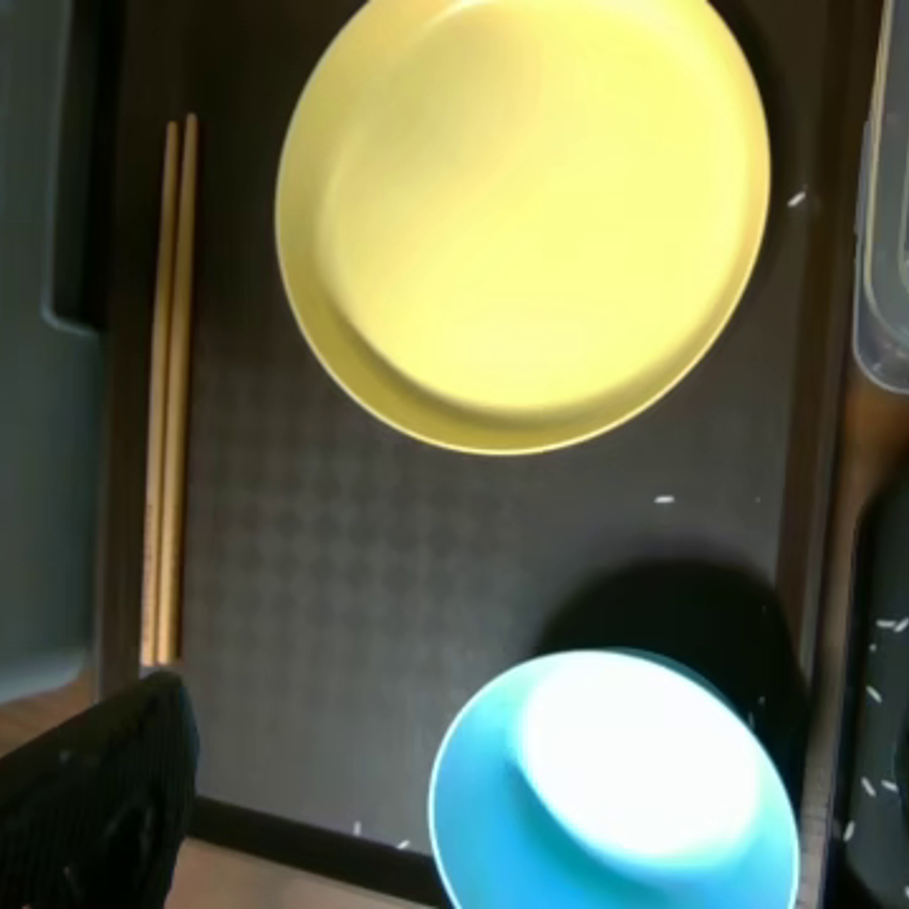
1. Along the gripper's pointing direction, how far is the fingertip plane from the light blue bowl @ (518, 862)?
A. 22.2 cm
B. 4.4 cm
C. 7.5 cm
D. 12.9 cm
D
